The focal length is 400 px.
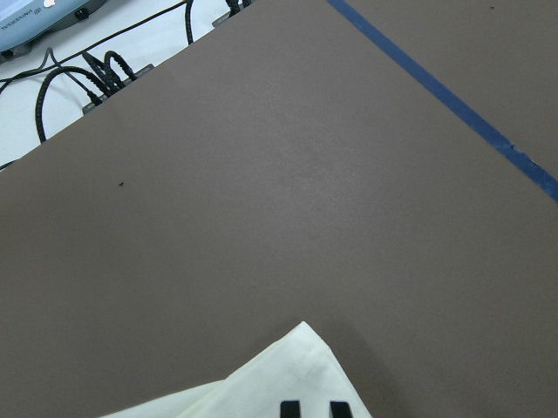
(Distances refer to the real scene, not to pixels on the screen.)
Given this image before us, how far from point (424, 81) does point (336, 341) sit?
183 millimetres

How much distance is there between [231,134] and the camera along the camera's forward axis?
0.957 feet

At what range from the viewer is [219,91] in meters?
0.31

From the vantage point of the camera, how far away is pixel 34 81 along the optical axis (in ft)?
1.66

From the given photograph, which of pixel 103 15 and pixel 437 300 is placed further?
pixel 103 15

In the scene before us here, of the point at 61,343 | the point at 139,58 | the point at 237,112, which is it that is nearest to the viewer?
the point at 61,343

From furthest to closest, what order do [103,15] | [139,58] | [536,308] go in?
[103,15]
[139,58]
[536,308]

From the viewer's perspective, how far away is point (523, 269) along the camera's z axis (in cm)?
21.9

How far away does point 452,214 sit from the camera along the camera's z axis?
23.8cm

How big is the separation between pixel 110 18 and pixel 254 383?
0.50 metres

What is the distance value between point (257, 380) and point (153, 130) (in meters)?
0.20

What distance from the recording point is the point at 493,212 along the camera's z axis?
0.23 meters

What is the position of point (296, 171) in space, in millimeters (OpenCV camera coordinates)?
(11, -24, 269)

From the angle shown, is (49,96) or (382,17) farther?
(49,96)

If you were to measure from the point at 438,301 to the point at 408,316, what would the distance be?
19mm

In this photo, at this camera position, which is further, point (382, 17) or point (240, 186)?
point (382, 17)

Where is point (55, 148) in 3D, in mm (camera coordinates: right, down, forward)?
(-178, -47, 318)

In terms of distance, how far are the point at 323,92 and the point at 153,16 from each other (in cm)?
31.7

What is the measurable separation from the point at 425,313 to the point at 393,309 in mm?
17

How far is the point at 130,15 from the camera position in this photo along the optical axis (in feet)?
1.69

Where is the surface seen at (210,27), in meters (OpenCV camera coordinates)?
(-0.079, -0.206, 0.460)

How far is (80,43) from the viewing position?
0.51 metres

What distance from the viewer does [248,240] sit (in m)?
0.26
